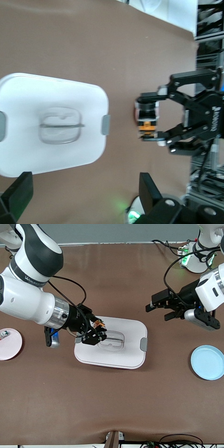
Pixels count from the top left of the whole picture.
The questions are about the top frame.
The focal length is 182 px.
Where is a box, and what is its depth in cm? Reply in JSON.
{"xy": [20, 149], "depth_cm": 41.0}
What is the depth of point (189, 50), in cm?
124.3
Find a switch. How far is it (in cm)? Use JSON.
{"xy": [148, 126], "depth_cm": 33.3}
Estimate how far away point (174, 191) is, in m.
1.283
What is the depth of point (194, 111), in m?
0.290
